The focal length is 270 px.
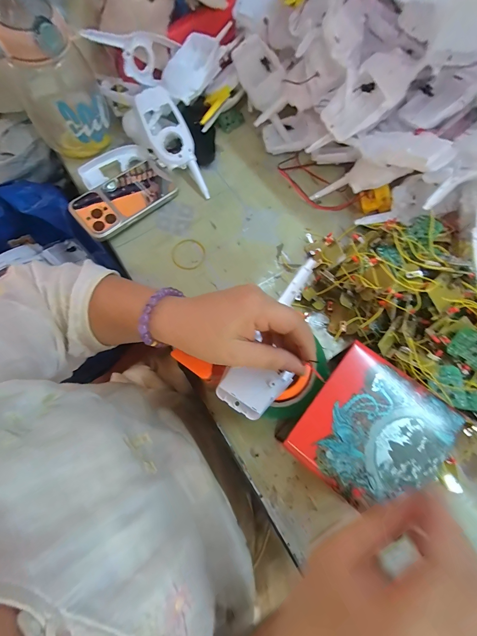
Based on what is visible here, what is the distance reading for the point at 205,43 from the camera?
410 mm

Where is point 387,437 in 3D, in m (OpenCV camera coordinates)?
(0.123, 0.099, 0.227)

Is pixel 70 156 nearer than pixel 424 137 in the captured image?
No

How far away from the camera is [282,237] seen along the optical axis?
400 millimetres

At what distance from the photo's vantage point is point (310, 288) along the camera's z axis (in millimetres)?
358

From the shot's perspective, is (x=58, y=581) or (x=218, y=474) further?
(x=218, y=474)

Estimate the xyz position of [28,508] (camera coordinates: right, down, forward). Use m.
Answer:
(-0.129, 0.116, 0.168)

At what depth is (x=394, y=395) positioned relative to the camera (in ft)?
0.78

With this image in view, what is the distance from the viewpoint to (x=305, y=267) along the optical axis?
0.934 ft

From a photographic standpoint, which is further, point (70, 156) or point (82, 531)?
point (70, 156)

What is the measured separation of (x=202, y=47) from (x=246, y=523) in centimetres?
67.0

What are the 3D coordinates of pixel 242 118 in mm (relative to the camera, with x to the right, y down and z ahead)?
(7, -341, 468)

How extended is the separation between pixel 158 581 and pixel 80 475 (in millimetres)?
91

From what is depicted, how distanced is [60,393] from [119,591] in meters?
0.15

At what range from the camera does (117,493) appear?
0.21 metres

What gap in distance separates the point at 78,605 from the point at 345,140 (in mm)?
513

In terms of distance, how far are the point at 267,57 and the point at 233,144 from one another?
0.12 metres

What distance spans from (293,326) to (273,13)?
1.648 ft

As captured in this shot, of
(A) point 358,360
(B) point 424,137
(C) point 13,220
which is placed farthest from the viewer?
(C) point 13,220

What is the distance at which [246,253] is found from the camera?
15.37 inches

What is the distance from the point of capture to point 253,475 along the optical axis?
30.0 cm

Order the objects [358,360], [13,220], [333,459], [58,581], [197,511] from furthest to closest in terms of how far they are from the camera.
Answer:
[13,220] → [197,511] → [358,360] → [333,459] → [58,581]

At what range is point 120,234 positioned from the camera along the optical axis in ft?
1.33
